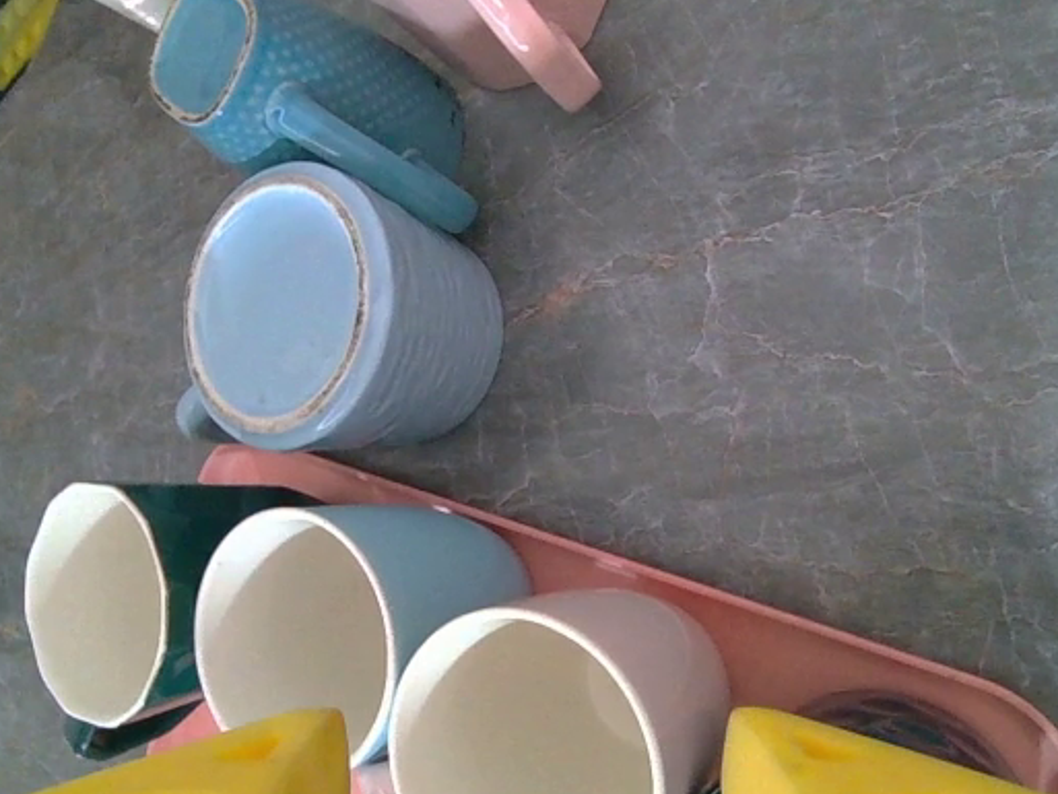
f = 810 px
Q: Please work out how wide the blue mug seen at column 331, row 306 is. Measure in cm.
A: 12.1
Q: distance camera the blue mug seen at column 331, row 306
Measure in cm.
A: 27.1
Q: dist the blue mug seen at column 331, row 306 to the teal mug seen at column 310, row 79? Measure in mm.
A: 83
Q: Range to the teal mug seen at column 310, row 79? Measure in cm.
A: 28.1
